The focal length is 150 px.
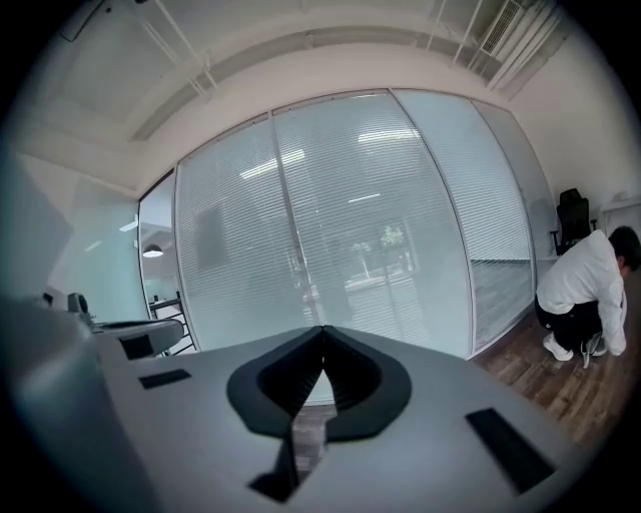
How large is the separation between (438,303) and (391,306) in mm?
363

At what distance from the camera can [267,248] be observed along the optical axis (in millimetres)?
1001

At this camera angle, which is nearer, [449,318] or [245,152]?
[449,318]

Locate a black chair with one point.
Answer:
(571, 216)

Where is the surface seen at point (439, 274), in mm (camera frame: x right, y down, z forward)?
(810, 139, 886)

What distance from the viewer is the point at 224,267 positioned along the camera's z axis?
1.033 m

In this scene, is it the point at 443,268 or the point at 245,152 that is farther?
the point at 245,152

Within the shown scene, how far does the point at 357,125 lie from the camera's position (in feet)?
3.135

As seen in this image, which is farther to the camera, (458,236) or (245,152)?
(245,152)

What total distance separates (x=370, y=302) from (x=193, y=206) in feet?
5.365

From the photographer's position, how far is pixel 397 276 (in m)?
0.916

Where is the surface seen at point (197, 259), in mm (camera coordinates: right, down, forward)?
(-1039, 43, 1063)

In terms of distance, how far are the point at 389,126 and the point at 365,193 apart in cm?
65.8

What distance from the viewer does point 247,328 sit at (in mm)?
1004

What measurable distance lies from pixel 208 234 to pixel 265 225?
530 millimetres

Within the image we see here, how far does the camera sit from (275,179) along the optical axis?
1007 mm

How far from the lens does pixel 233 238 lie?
1.030 meters

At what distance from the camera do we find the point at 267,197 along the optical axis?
3.314 feet
